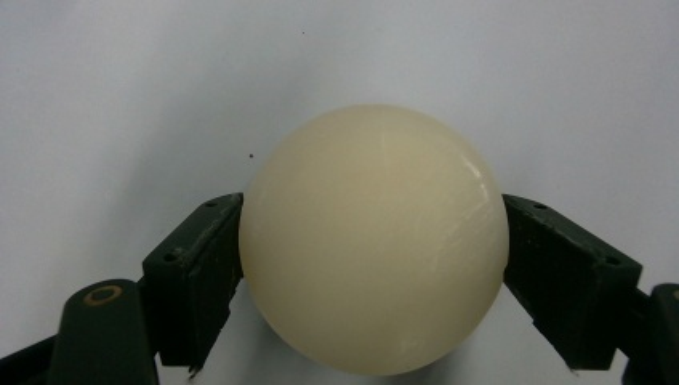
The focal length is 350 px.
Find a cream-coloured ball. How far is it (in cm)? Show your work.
Pixel: (375, 236)
Opposite edges: (298, 348), (450, 130)
Span in pixels = √((450 − 298)² + (348 − 130)²) = 266 px
Physical span ≈ 6.0 cm
Distance from the camera = focal length × physical span / span in pixels = 350 × 6.0 / 266 = 7.9 cm
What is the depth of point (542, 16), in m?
0.120
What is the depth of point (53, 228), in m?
0.116
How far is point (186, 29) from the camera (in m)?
0.120
